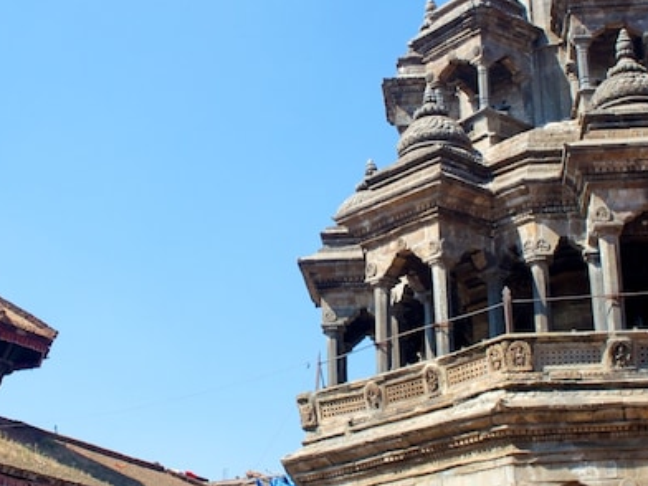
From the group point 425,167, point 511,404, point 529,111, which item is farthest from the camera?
point 529,111

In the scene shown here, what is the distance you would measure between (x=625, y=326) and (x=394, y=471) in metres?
4.92

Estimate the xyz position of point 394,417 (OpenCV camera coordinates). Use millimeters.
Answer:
(1195, 2968, 22104)

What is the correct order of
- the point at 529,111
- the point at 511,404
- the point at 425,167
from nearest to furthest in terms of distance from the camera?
1. the point at 511,404
2. the point at 425,167
3. the point at 529,111

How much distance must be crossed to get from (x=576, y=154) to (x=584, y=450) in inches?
212

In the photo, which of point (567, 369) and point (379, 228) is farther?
point (379, 228)

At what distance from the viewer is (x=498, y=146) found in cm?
2591

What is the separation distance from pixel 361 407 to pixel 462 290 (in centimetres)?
426

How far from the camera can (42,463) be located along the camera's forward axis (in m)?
33.5

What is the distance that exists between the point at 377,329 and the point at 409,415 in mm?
2770

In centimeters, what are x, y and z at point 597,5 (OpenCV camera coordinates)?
(587, -510, 2752)

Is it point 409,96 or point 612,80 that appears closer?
point 612,80

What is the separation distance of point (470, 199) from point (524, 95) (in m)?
5.86

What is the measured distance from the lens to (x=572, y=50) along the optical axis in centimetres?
2777

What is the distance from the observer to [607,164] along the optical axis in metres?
22.4

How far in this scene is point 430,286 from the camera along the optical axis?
25.0 meters

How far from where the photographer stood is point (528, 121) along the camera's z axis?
2832cm

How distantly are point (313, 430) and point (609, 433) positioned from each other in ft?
20.4

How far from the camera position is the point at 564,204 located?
2373 cm

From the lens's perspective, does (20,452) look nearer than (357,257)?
No

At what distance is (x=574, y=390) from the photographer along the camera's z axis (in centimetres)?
2001

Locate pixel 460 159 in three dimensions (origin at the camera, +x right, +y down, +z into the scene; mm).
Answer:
(2554, -1572, 24088)

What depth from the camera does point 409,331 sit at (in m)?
25.3
